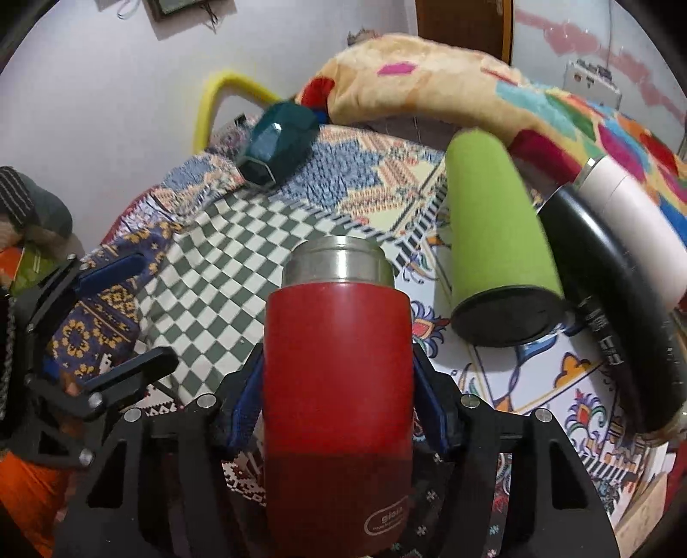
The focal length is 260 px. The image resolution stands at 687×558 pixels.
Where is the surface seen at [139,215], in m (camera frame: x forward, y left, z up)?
(0.382, 0.364, 0.129)

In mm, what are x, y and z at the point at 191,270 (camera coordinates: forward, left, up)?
(214, 129, 13)

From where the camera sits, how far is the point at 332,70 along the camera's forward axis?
529mm

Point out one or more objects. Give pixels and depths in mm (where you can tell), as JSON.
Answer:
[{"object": "black cup", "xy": [610, 301]}, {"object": "green cup", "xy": [494, 224], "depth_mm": 118}, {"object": "red cup", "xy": [339, 365], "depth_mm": 78}, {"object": "white cup", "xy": [636, 214]}]

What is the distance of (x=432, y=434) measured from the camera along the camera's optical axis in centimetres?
7.0

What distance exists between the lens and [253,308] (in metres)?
0.184

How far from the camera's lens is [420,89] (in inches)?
14.38

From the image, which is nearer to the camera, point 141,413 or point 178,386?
point 141,413

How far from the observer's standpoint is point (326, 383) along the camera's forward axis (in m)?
0.077

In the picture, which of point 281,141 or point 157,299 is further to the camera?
point 281,141

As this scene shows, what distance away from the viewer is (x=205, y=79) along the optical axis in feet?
2.649

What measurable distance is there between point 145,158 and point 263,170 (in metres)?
1.041

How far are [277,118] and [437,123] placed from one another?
321 mm

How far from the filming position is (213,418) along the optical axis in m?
0.067

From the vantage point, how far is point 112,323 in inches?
8.10

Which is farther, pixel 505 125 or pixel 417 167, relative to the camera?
pixel 505 125

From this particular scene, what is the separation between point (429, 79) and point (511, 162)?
367mm

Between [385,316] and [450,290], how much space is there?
0.101 metres
